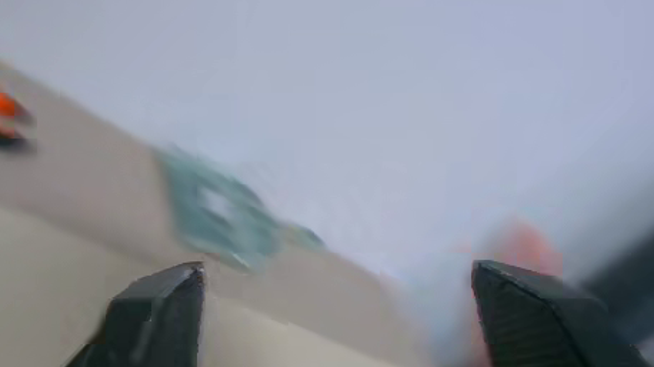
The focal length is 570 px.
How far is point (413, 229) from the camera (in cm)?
84.8
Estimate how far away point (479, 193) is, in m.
0.833
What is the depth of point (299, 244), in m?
0.740
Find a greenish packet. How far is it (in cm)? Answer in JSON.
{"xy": [220, 212], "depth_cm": 58.7}
